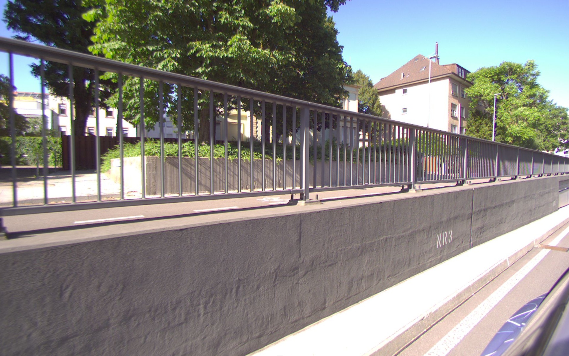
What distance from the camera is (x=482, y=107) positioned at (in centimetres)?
4744

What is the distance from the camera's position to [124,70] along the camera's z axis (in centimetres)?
192

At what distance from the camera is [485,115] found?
41100 mm

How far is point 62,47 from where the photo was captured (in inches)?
64.8

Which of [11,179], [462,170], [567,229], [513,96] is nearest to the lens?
[462,170]

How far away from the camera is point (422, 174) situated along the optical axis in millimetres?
4789

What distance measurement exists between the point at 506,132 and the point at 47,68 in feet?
172

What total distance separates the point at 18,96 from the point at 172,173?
244 inches

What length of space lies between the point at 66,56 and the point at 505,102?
159 ft

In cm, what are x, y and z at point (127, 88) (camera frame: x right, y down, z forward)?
(-99, -53, 190)

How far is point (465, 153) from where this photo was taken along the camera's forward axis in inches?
242

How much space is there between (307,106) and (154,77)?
1.49 m

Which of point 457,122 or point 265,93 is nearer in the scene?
point 265,93

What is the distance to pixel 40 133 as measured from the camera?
41.5 meters

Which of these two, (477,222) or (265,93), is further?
(477,222)

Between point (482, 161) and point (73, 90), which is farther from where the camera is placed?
point (482, 161)

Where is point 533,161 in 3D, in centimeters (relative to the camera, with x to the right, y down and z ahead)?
(921, -45, 1071)

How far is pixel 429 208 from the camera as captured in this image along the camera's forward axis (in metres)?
4.17

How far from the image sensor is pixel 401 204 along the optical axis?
3648mm

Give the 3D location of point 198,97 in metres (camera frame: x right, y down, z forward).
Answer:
(-0.63, -0.57, 2.26)

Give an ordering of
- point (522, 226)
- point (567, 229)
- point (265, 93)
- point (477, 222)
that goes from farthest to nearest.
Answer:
point (567, 229) > point (522, 226) > point (477, 222) > point (265, 93)

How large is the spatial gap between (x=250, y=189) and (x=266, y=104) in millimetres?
759

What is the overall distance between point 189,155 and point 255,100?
5725 millimetres
